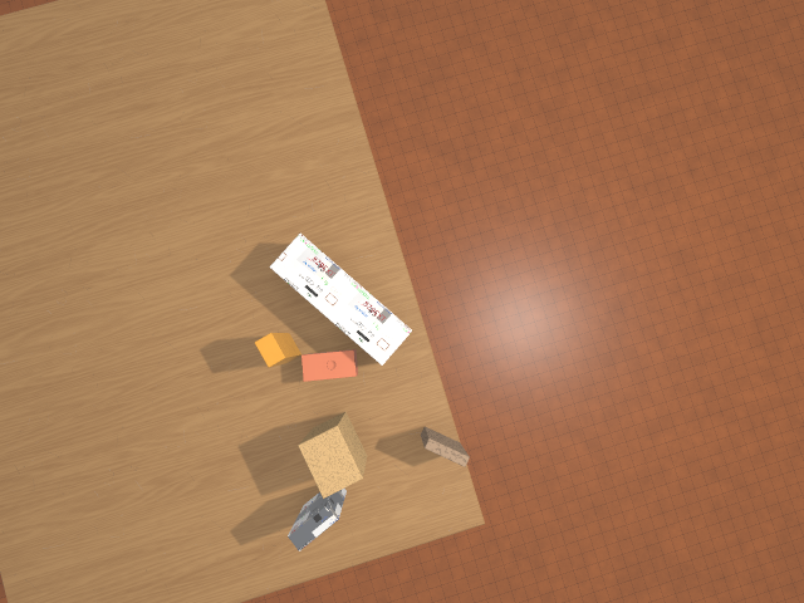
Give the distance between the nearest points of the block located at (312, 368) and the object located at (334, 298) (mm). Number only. 12
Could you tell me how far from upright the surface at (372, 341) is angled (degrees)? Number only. 90
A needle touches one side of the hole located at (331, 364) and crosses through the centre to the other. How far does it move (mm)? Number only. 14
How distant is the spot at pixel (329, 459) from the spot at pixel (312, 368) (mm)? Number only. 144
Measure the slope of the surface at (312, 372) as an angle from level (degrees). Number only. 0
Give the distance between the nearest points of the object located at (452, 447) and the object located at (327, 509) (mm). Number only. 144
